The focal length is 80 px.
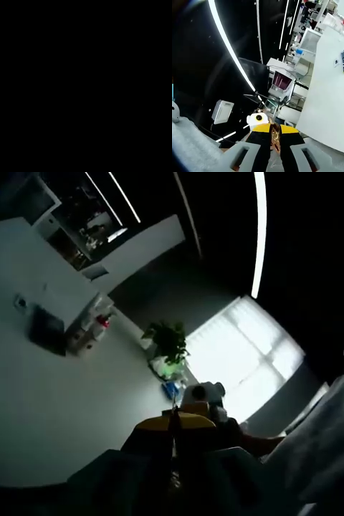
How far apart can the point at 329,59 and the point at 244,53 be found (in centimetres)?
291.2

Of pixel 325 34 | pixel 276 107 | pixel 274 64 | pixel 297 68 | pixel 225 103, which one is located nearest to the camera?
pixel 325 34

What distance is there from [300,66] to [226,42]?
10.928 feet

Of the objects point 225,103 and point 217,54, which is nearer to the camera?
point 217,54

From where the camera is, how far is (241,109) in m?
4.450

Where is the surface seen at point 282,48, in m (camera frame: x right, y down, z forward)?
(1.708, -2.931, 5.077)

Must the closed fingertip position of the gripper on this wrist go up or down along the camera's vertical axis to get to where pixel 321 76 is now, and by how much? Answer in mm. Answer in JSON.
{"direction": "up", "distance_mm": 138}

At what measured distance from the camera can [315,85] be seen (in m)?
0.439

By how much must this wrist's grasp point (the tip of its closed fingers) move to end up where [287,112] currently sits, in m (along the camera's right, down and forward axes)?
(0.670, 0.600, 1.557)

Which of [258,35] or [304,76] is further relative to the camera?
[304,76]

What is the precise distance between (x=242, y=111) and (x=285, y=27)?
633.0 centimetres

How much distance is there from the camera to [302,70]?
3.203m

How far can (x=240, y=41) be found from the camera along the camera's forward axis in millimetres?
2264

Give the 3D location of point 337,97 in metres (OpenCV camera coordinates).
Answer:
(0.303, 0.043, 0.170)

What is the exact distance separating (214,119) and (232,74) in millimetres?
1804

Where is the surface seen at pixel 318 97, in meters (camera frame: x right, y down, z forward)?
(0.351, 0.065, 0.343)

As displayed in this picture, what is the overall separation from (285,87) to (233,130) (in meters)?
4.929

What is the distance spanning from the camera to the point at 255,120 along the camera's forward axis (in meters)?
0.238

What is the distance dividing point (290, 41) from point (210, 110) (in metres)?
6.336

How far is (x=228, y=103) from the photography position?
2740mm

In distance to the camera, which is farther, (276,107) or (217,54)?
(217,54)

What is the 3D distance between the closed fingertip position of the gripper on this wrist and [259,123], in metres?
0.134

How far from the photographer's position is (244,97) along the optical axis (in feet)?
13.775

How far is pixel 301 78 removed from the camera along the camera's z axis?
3785mm

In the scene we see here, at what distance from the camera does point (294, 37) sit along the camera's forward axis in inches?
169.38

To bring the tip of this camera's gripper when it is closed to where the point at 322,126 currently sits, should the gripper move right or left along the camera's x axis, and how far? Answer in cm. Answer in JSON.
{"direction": "right", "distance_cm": 21.5}

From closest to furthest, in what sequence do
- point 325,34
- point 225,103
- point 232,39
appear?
point 325,34 → point 232,39 → point 225,103
